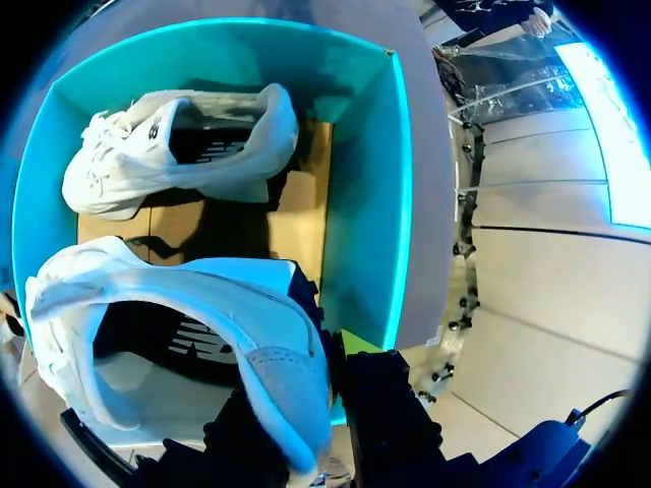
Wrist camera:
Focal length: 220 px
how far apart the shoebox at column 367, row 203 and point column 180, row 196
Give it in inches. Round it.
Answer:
Approx. 8 inches.
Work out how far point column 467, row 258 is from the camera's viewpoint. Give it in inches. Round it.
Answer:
Approx. 56 inches.
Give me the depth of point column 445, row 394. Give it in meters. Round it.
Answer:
Approx. 1.42 meters.
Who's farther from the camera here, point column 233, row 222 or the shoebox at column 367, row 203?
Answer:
Point column 233, row 222.
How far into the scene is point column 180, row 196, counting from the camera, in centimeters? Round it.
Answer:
Approx. 20 centimeters.
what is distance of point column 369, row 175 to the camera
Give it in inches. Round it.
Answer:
Approx. 6 inches.
